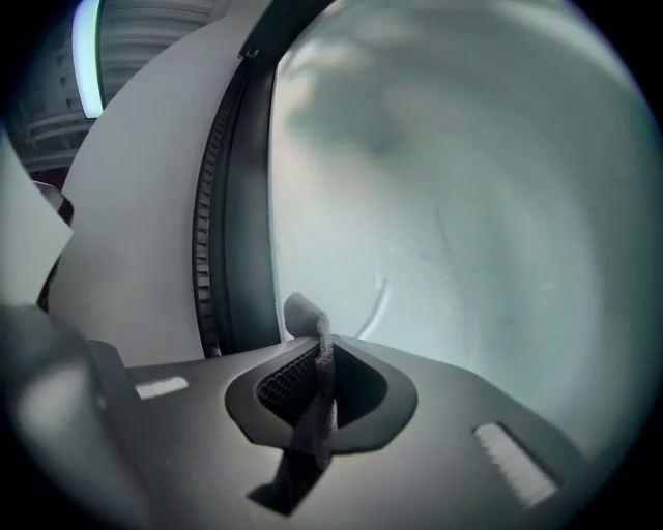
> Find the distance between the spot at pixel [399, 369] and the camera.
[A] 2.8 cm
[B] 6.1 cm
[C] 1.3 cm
B
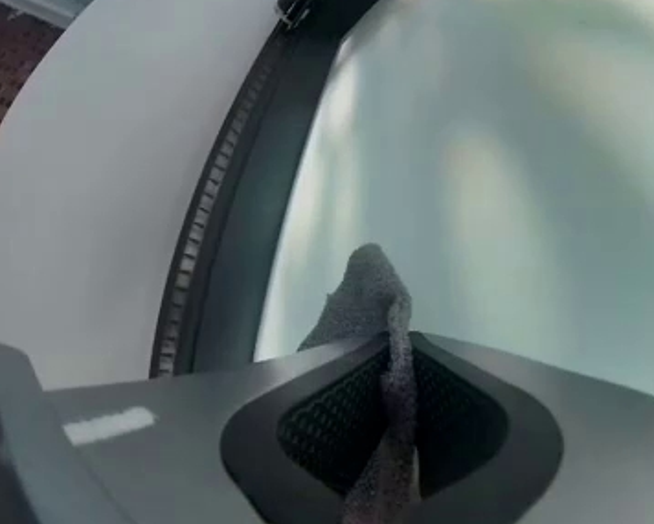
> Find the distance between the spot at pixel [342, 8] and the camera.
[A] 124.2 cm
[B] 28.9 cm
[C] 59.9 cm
B
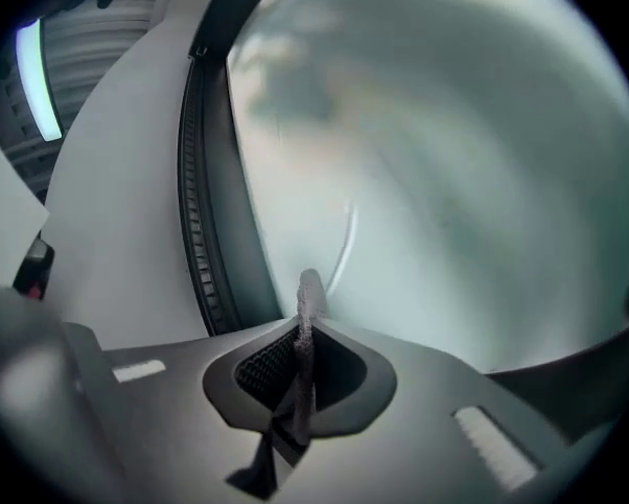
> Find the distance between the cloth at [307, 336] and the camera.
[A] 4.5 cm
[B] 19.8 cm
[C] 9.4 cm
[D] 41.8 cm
C
